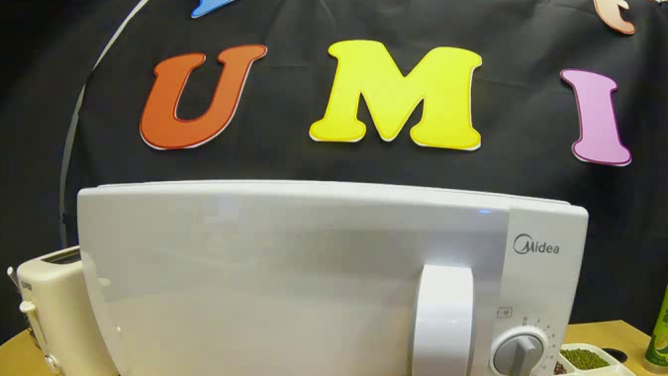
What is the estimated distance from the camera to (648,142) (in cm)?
46.7

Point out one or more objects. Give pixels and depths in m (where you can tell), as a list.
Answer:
- cream toaster [63, 318]
- white microwave door handle [441, 337]: 0.085 m

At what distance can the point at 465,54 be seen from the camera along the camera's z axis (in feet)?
1.933

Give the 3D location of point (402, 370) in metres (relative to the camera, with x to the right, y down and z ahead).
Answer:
(0.025, 0.090, 0.114)

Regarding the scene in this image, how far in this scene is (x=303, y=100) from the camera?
2.053 feet

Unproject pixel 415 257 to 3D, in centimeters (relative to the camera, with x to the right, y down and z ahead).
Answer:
(3.1, 3.0, 11.5)

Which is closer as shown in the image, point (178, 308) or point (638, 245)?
point (178, 308)

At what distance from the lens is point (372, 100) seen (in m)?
0.607

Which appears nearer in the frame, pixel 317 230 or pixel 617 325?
pixel 317 230

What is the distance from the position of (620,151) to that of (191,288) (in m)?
0.787

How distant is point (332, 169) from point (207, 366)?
0.485 meters

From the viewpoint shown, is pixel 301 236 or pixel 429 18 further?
pixel 429 18

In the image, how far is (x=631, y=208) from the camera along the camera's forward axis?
460mm

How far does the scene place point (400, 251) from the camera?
0.384 ft

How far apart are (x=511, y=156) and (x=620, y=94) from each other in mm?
381

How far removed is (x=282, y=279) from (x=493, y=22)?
0.763 metres

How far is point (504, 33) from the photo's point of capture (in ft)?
1.901

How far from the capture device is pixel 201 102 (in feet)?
2.105
